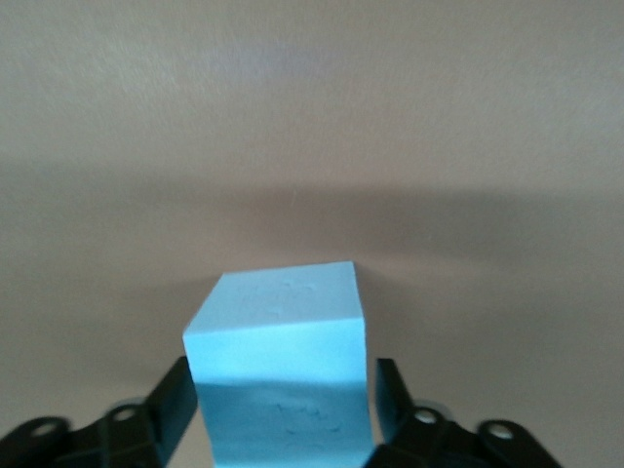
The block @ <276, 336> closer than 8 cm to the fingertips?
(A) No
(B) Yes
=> (B) Yes
